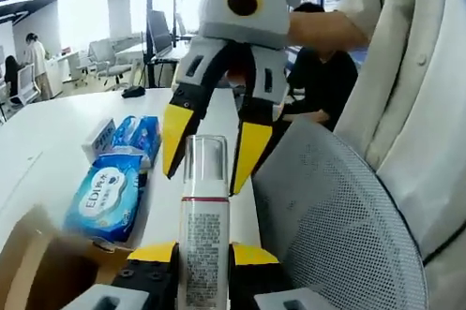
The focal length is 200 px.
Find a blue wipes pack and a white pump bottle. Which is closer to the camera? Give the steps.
Blue wipes pack: pixel (106, 199), depth ≈ 27.7 cm
White pump bottle: pixel (202, 231), depth ≈ 9.8 cm
Depths: 9.8 < 27.7
Closer to the camera: white pump bottle
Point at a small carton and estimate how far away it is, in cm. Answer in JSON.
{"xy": [101, 133], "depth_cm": 40.0}
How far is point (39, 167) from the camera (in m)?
0.387
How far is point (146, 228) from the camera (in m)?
0.288
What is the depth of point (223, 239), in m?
0.097
